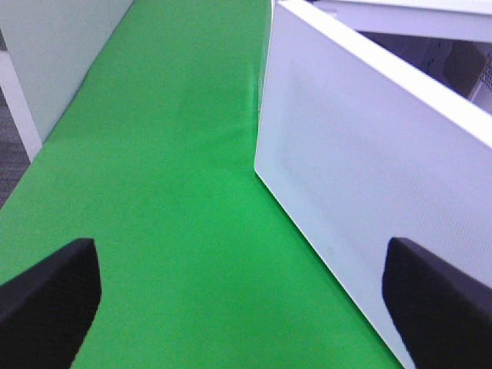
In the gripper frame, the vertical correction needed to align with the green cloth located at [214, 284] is 0.190 m down.
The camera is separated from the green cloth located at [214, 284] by 0.409 m.
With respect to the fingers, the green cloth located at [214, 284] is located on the left.
